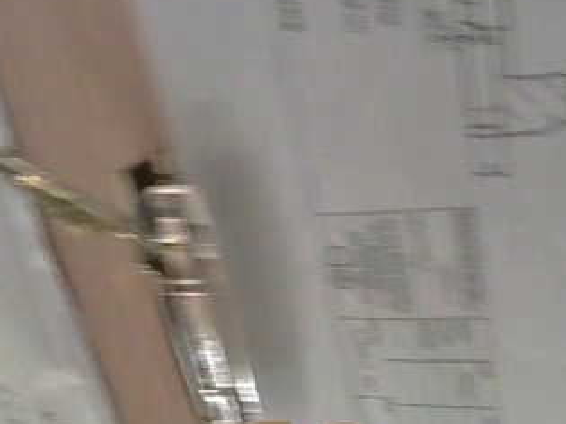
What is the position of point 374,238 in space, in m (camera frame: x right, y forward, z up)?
(0.020, 0.157, -0.006)

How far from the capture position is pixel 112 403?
0.734ft

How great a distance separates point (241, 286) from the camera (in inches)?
7.07

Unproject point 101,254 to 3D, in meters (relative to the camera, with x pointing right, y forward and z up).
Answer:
(-0.049, 0.193, -0.011)

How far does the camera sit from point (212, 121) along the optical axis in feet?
0.521

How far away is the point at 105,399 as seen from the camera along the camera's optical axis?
0.224 m

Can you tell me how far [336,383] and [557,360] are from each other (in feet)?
0.184

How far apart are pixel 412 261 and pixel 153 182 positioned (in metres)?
0.065

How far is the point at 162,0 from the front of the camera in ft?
0.490

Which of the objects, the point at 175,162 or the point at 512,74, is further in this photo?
the point at 175,162

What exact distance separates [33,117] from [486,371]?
0.416 ft

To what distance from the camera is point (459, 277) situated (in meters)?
0.154

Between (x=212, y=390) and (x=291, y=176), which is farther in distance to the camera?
(x=212, y=390)

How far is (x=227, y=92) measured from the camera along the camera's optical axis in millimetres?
154

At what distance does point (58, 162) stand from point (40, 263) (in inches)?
1.44

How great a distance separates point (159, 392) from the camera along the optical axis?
212 mm

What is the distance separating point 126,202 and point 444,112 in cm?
8.5

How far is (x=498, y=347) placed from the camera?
0.159 metres

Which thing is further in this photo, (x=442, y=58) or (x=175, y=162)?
(x=175, y=162)

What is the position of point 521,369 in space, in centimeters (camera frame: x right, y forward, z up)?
(5.4, 15.9, -3.6)
